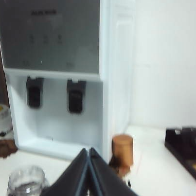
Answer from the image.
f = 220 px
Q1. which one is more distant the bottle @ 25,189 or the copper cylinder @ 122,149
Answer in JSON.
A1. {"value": "copper cylinder"}

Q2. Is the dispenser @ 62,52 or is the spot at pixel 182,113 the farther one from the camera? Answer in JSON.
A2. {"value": "spot at pixel 182,113"}

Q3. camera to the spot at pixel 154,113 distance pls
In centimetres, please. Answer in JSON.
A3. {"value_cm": 68.7}

